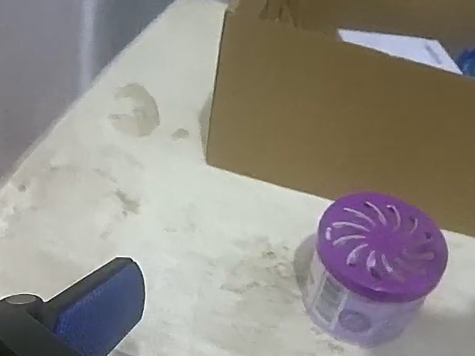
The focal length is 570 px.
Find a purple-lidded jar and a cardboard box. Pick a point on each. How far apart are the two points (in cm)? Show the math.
Purple-lidded jar: pixel (380, 258), depth ~ 25.5 cm
Cardboard box: pixel (313, 112), depth ~ 30.9 cm
Offset across the image ~ 7.5 cm
Depth offset = 30.9 - 25.5 = 5.4 cm
Total distance = sqrt(offset across the image**2 + depth offset**2) = sqrt(7.5**2 + 5.4**2) = 9.2 cm
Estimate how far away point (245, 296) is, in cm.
28.0
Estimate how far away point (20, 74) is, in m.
0.660
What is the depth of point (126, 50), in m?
0.424
